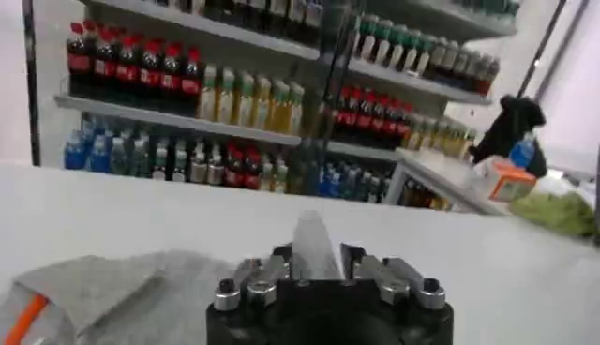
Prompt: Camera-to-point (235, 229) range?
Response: 43.4cm.

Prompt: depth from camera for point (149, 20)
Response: 130.1cm.

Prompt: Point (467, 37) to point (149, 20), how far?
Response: 160.7cm.

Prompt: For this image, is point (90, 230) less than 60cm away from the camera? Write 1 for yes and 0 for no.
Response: 1

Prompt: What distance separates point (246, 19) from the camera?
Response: 117.6cm.

